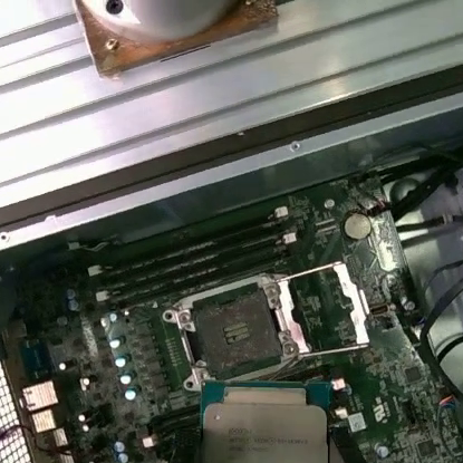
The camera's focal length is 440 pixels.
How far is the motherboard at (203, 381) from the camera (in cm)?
33.0
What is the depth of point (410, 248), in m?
0.36
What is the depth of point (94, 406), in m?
0.35
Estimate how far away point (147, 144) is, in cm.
37.2
